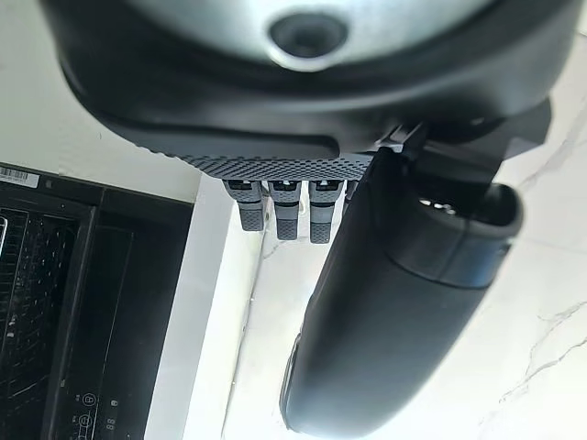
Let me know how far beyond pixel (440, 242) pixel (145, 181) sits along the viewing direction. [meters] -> around 0.236 meters
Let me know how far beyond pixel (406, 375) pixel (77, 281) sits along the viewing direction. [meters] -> around 0.206 meters
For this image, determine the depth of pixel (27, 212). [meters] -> around 0.276 meters
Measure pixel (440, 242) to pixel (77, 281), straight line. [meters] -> around 0.345 meters
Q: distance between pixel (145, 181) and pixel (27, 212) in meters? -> around 0.118 meters
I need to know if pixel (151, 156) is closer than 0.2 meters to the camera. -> no
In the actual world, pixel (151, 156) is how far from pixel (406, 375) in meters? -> around 0.308 meters
